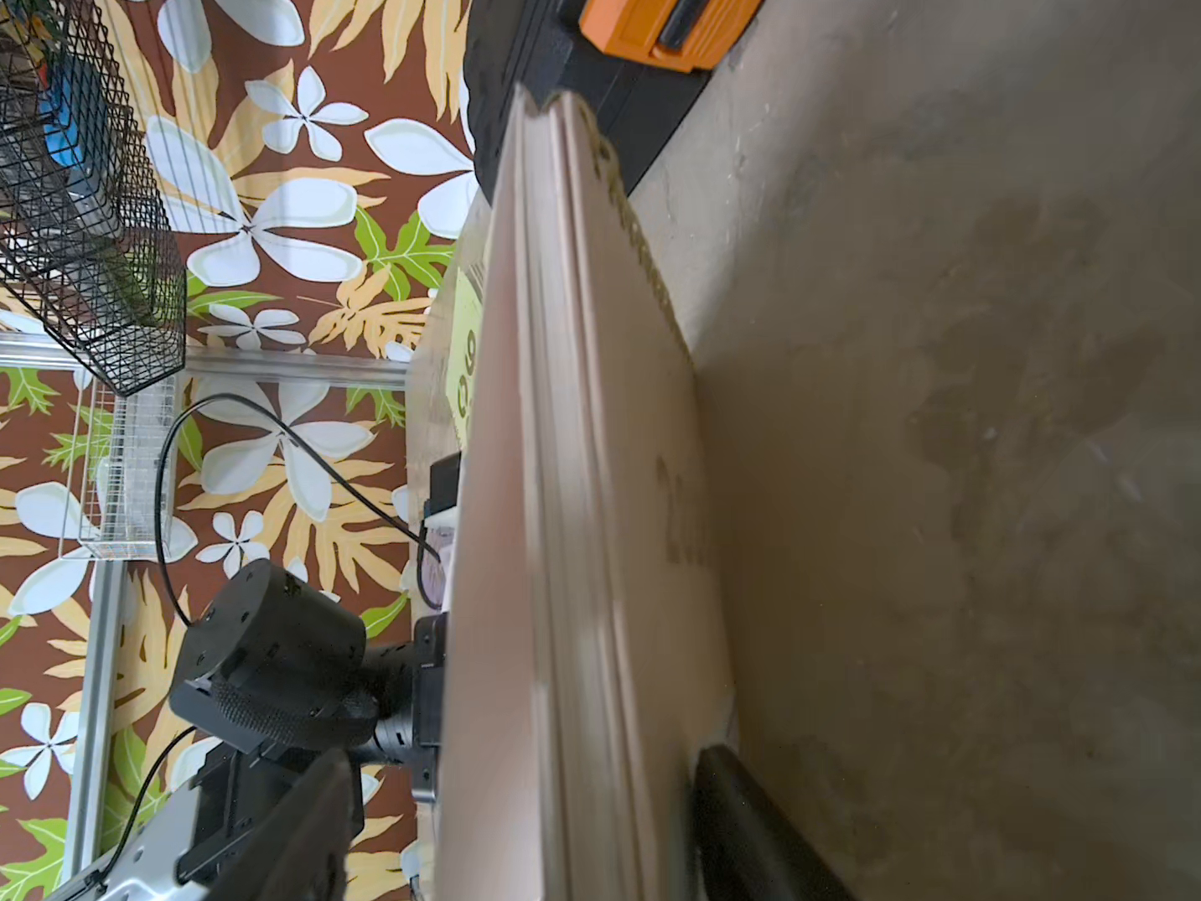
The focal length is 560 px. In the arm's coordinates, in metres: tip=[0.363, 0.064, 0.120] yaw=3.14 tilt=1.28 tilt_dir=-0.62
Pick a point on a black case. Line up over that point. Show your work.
Black case: at (531, 49)
Where the gripper would land: (968, 713)
Offset right in the picture ≈ -0.087 m
Offset up in the picture ≈ 0.210 m
Picture right, in the arm's axes = (cos(yaw), sin(yaw)) = (cos(3.14), sin(3.14)) = (-1.000, 0.002)
Picture up, in the arm's axes = (-sin(yaw), cos(yaw)) = (-0.002, -1.000)
Move = offset right · picture right + offset up · picture up = -0.087 · (-1.000, 0.002) + 0.210 · (-0.002, -1.000) = (0.087, -0.210) m
Goal = tip + move = (0.363, 0.064) + (0.087, -0.210) = (0.450, -0.146) m
Length of the move = √(0.087² + (-0.210)²) = 0.227 m
Lined up already (within 0.02 m)? 0.227 ≥ 0.02, so no
